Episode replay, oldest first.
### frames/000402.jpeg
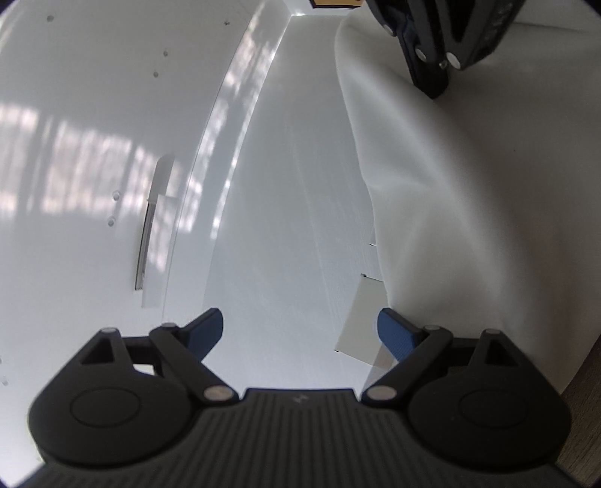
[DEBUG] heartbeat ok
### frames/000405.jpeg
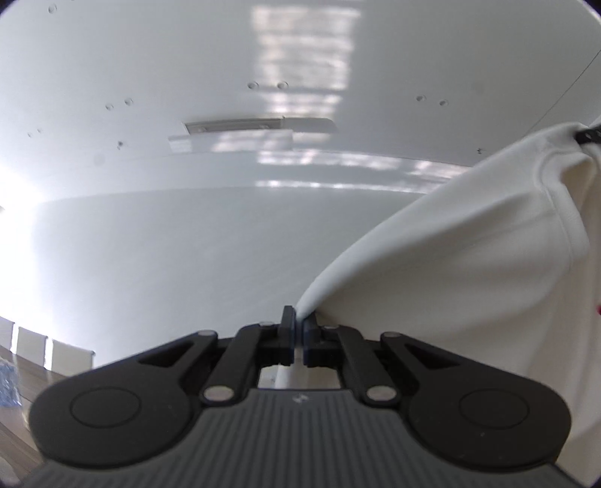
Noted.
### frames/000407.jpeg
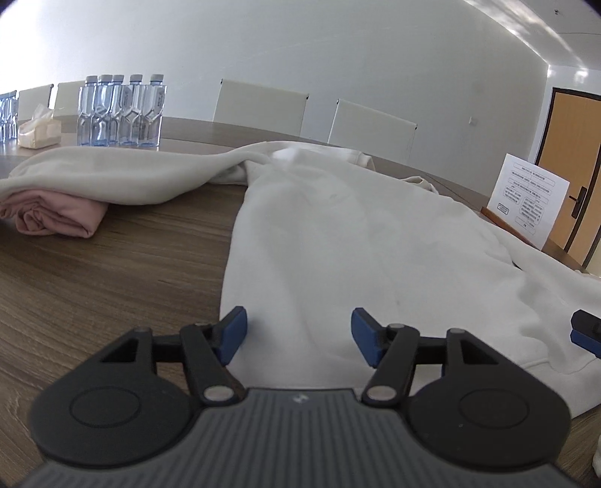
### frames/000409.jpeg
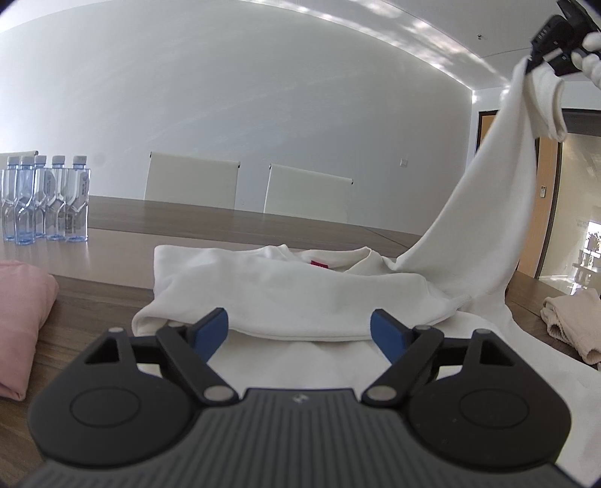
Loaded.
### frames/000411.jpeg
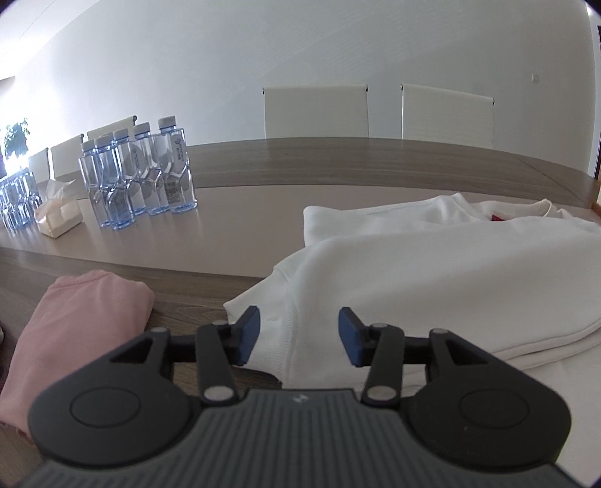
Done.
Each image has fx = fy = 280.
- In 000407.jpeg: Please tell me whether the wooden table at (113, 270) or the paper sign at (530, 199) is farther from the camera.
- the paper sign
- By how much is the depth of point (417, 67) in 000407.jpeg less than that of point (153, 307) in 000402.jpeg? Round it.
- 52 centimetres
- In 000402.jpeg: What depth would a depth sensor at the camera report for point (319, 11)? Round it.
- 262 centimetres
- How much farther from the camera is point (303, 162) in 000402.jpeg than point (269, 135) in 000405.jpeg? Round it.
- 38 centimetres
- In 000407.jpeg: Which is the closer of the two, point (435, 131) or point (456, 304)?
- point (456, 304)
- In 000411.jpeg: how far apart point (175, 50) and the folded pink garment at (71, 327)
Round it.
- 260 centimetres
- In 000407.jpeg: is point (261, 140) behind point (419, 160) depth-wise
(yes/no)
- no
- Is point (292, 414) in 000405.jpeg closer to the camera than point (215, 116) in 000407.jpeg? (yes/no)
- yes
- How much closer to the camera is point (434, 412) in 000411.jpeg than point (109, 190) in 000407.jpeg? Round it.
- 17 centimetres
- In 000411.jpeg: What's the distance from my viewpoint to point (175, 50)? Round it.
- 181 centimetres
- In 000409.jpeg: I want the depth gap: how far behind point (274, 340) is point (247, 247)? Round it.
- 33 centimetres
